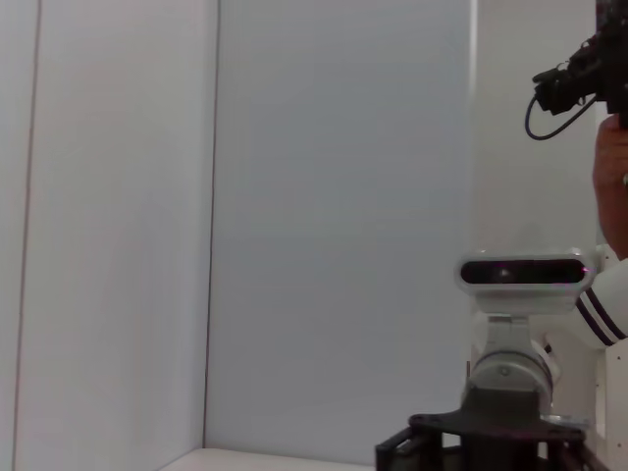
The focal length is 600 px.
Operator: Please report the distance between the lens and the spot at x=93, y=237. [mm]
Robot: 637mm.
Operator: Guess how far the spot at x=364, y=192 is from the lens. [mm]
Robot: 831mm.
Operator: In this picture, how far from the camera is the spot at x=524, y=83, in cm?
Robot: Its depth is about 168.2cm.
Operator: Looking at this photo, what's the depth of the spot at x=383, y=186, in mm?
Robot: Close to 825mm.
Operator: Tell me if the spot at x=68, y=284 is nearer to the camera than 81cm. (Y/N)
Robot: Y
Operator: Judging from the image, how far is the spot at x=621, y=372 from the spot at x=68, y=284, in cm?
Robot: Roughly 148.9cm in a straight line.
